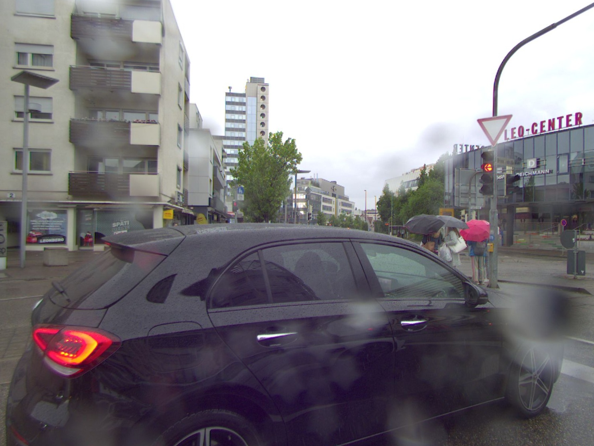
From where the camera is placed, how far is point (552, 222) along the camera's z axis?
44.3m

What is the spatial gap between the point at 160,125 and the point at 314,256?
70.4 feet

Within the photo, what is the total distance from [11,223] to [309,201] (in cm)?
1905

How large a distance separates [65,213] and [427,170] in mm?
66769

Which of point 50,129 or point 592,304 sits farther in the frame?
point 50,129

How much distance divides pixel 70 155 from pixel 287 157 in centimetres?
1500

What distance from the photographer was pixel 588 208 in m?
46.0

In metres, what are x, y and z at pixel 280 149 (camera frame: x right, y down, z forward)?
(-1.31, -5.51, 30.73)

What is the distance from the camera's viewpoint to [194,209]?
2868 centimetres

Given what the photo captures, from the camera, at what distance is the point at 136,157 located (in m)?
23.9

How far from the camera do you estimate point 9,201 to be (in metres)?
21.5

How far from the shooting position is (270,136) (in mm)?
31558

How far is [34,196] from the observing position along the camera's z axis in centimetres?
2108

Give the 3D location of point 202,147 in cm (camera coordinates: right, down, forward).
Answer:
(-774, -597, 3227)

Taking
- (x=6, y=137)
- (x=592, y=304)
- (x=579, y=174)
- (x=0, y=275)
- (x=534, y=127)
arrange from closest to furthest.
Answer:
(x=592, y=304)
(x=534, y=127)
(x=0, y=275)
(x=6, y=137)
(x=579, y=174)

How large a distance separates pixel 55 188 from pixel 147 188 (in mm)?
4945

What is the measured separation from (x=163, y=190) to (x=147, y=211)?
1.63m

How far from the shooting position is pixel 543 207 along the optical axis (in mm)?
47067

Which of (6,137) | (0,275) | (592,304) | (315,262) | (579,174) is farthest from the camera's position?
(579,174)

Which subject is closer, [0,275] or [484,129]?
[484,129]

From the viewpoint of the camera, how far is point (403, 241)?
111 inches

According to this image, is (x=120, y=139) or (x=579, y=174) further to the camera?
(x=579, y=174)

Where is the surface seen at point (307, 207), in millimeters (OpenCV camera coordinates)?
(785, -1101, 29932)
